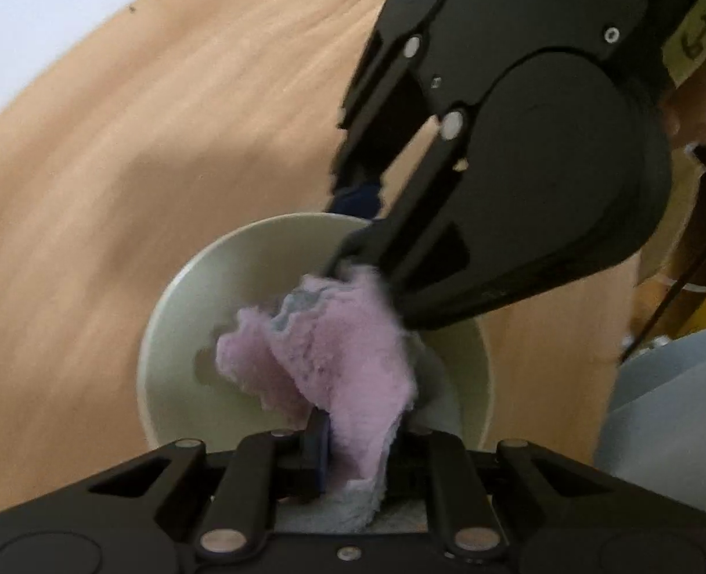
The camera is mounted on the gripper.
The picture puts the spot at pixel 211,36 at a depth of 295 millimeters.
The real-world distance between the spot at pixel 113,94 and the spot at pixel 211,36 is approximately 90 millimeters.
As far as I can tell, the spot at pixel 635,528 is 52 millimeters from the camera.
Between the spot at pixel 113,94 and the spot at pixel 604,398, the object deeper in the scene is the spot at pixel 113,94.
The spot at pixel 85,456 sits 174 millimeters from the camera.
Measured from the camera, the spot at pixel 291,26 is 306 millimeters away.
The camera sees the spot at pixel 101,112 at a depth of 256 millimeters.
